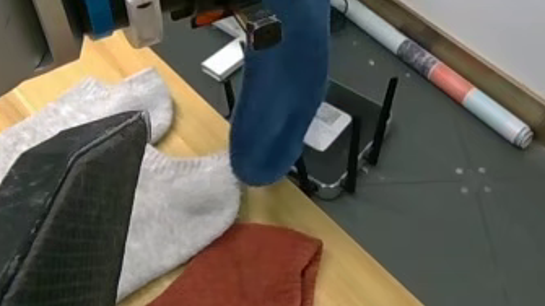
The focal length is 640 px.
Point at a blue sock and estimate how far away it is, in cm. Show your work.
Position in the image: (280, 80)
Endpoints: (245, 69), (326, 84)
Apparent size = √((326 - 245)² + (84 - 69)²) = 82 px
True size ≈ 4.8 cm
Depth = focal length · true size / apparent size = 640 · 4.8 / 82 = 37.5 cm
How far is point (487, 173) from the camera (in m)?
1.23
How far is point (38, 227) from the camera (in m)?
0.07
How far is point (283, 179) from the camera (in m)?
0.43
